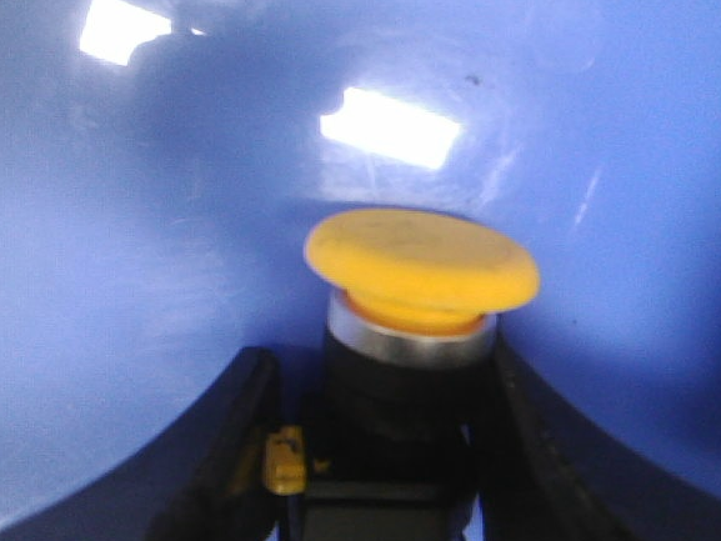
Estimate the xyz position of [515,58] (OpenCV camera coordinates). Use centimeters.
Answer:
(3.0, -4.1, 11.7)

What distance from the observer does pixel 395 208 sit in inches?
4.76

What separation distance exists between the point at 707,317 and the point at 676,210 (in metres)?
0.027

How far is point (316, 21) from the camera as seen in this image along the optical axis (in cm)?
11.0

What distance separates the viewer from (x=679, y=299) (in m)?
0.135

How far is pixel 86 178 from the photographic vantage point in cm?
11.2

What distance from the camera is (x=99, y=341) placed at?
120 millimetres

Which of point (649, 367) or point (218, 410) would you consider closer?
point (218, 410)

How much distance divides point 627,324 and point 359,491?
7.1cm

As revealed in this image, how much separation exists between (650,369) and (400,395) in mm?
68

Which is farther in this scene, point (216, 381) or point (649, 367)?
point (649, 367)

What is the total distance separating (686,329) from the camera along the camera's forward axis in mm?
138

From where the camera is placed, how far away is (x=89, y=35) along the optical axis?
0.105 meters

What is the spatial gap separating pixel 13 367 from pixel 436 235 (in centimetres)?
8.4

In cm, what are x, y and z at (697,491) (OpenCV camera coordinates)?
(4.1, 2.7, 7.6)

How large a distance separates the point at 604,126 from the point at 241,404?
0.089 m

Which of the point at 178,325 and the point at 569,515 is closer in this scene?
the point at 569,515

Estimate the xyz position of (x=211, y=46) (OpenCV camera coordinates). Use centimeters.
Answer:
(-2.6, -4.0, 10.9)

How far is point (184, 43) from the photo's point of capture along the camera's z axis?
0.354 feet

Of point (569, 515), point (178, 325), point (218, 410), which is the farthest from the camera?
point (178, 325)

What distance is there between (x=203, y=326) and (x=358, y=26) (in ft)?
0.212

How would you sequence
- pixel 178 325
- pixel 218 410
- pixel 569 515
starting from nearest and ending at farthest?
pixel 569 515 → pixel 218 410 → pixel 178 325

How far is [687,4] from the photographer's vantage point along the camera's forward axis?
11.9 centimetres
